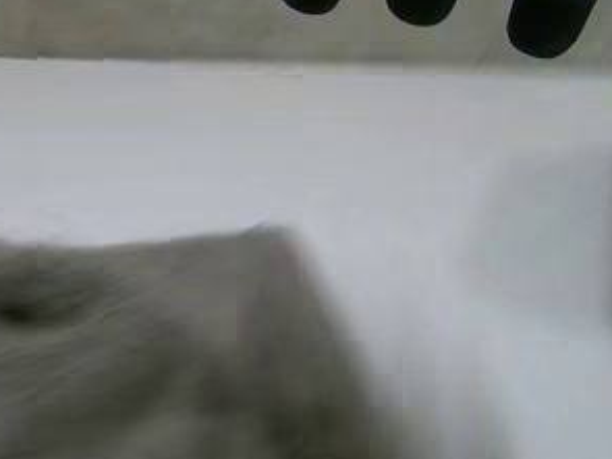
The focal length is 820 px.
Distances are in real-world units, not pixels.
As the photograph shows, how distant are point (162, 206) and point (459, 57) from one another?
0.35m

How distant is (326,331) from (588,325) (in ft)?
0.33

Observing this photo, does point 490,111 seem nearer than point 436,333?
No

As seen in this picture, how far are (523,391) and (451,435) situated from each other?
0.04 metres

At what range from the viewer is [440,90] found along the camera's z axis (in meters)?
0.62

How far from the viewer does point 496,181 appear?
0.46 meters

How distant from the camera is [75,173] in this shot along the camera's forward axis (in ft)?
1.47

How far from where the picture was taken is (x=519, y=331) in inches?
12.93

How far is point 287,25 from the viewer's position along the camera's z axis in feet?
2.20

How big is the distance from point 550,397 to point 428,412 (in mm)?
43

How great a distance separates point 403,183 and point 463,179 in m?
0.03

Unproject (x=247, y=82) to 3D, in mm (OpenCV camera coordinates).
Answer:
(-45, -109, 624)

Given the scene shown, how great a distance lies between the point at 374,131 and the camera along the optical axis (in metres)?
0.53

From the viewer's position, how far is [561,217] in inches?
16.65

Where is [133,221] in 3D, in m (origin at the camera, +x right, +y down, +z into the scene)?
(-0.084, -0.004, 0.397)

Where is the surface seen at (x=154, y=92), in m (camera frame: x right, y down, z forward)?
(-0.110, -0.099, 0.591)

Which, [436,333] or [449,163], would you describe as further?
[449,163]

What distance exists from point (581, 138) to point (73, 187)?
0.31 meters

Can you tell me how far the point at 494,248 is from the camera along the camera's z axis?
1.278ft

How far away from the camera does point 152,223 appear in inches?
15.57
